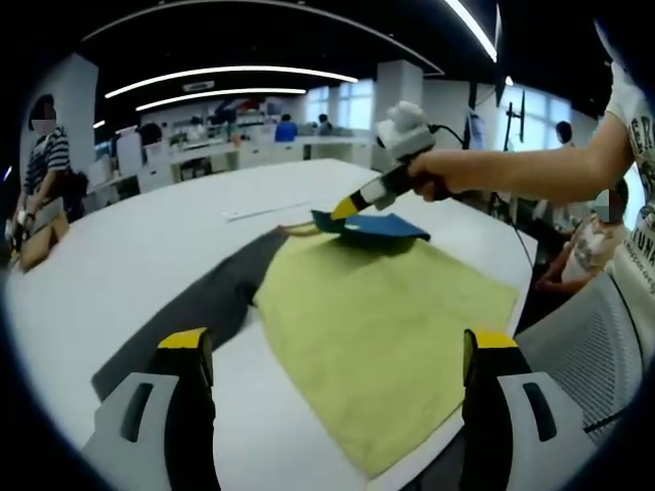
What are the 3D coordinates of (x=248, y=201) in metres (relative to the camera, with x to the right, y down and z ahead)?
(-0.259, -0.117, 0.594)

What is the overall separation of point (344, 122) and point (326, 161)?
4976 mm

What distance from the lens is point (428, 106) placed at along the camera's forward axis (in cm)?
410.8

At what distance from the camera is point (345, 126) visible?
527.3 cm

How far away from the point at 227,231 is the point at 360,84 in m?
5.84

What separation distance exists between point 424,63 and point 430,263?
5.10 meters

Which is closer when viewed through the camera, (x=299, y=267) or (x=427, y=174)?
(x=427, y=174)

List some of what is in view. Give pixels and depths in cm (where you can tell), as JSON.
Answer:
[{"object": "grey sleeve", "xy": [194, 317], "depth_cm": 22.8}, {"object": "mesh chair", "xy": [583, 338]}, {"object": "white table", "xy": [154, 235], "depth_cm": 39.6}]

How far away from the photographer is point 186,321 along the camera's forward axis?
21.9 centimetres

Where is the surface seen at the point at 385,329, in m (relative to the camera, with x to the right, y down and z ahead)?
(0.059, 0.107, 0.242)

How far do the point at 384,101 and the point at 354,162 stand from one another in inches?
82.42

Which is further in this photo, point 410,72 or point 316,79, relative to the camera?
point 316,79

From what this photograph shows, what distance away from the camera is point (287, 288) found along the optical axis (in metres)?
0.29

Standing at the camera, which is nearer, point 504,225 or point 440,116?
point 504,225

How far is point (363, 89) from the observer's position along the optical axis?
4557mm

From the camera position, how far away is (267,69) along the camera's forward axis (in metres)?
3.74

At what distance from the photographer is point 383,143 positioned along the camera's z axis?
27.5 centimetres

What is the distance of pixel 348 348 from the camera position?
0.22 meters
